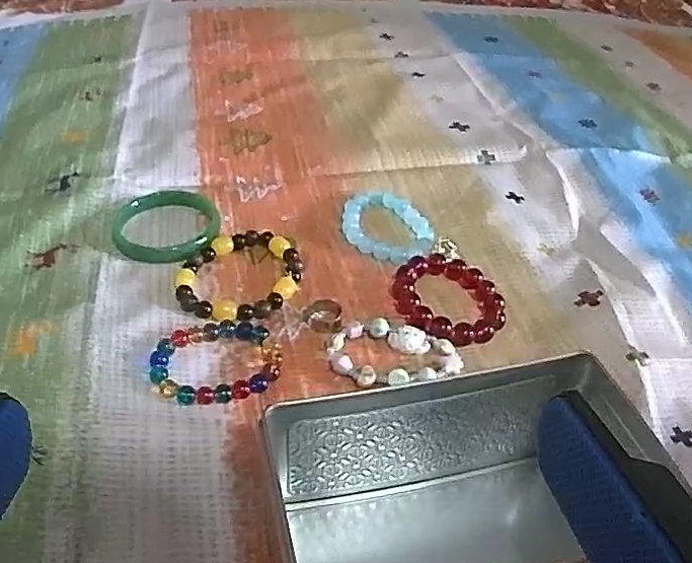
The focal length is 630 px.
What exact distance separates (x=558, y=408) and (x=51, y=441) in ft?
0.781

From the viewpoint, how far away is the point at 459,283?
1.271ft

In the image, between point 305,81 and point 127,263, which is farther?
point 305,81

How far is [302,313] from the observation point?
356 millimetres

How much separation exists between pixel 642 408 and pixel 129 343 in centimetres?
27.6

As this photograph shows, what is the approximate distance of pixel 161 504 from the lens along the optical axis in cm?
25.1

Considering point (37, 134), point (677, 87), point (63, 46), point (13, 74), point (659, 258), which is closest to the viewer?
point (659, 258)

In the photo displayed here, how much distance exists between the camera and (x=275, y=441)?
22.7 centimetres

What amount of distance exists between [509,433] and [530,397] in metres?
0.023

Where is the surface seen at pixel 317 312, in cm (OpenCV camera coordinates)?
(-1.6, 1.8, 35.8)

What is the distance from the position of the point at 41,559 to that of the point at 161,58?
541 millimetres

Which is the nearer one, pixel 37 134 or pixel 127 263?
pixel 127 263

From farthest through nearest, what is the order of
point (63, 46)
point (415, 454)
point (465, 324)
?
1. point (63, 46)
2. point (465, 324)
3. point (415, 454)

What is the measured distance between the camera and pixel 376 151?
19.47 inches

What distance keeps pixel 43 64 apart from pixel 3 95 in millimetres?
79

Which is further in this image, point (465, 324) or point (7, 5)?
point (7, 5)

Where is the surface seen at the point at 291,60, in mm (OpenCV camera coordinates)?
(-56, -234, 630)

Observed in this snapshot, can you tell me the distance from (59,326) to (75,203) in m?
0.126

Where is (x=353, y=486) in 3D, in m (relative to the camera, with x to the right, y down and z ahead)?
(0.004, 0.090, 0.263)

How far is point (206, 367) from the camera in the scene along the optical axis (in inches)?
12.46

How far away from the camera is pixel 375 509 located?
0.866 feet

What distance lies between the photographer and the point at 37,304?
0.331 metres

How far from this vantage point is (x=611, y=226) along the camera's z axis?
447 mm
